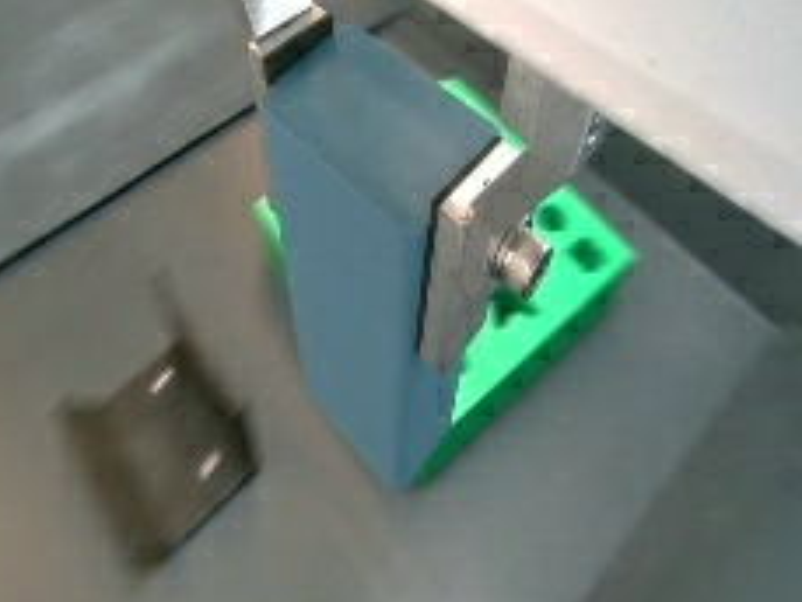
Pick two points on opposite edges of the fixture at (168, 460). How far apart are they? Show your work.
True size ~ 12.0 cm
Edges: (125, 385), (206, 524)
Apparent size = sqrt((206 - 125)**2 + (524 - 385)**2) = 161 px
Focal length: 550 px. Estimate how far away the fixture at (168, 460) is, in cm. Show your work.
Depth = focal length * true size / apparent size = 550 * 12.0 / 161 = 41.0 cm
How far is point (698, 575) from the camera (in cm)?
34.2
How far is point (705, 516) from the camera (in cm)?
37.4
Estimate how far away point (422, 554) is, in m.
0.400
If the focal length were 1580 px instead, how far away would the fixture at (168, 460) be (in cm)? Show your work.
Depth = focal length * true size / apparent size = 1580 * 12.0 / 161 = 117.8 cm
